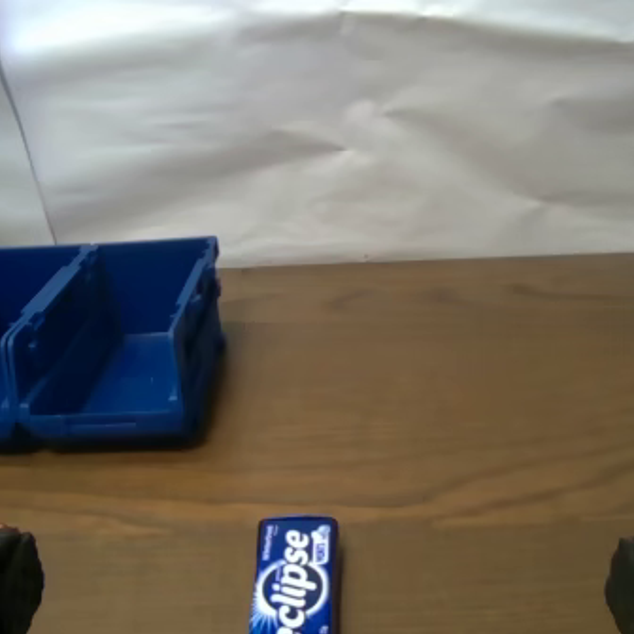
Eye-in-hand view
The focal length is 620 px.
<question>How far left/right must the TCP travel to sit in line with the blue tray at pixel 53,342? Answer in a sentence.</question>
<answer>The lateral shift required before the jaws line up with the blue tray at pixel 53,342 is 180 mm left.</answer>
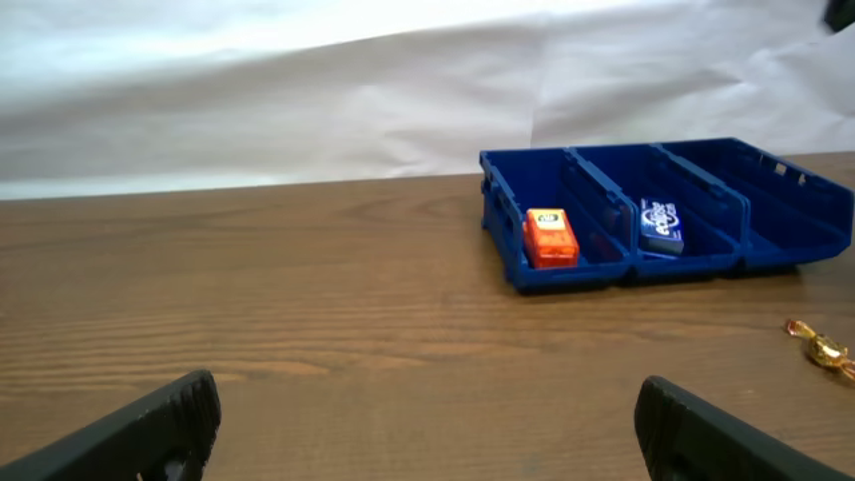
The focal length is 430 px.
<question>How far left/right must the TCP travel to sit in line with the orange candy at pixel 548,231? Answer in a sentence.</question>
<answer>The lateral shift required before the jaws line up with the orange candy at pixel 548,231 is 99 mm right.</answer>
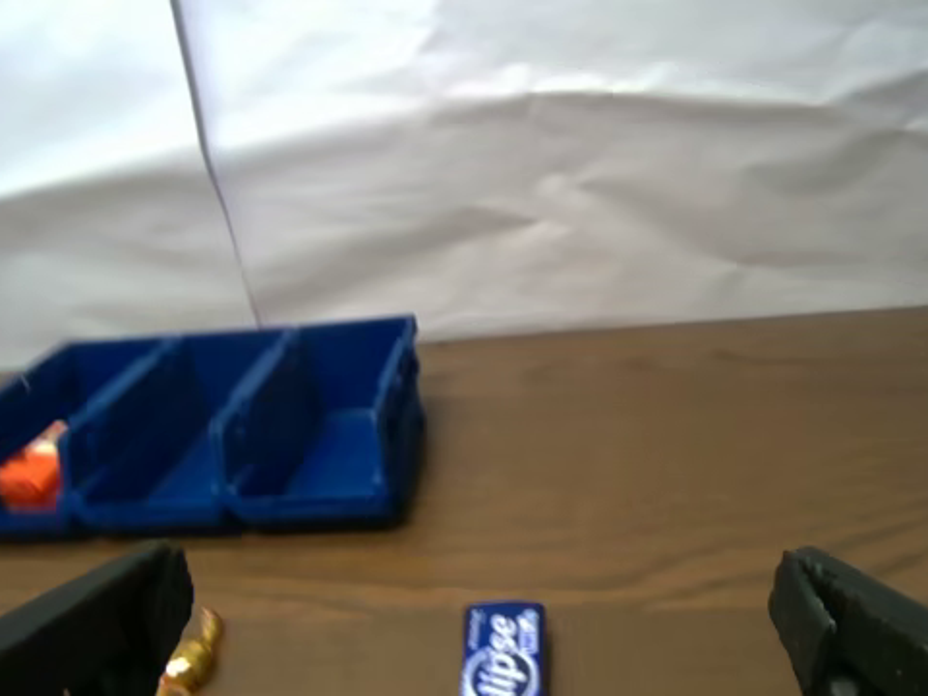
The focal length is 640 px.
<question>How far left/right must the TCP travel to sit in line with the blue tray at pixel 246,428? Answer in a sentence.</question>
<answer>The lateral shift required before the jaws line up with the blue tray at pixel 246,428 is 154 mm left.</answer>
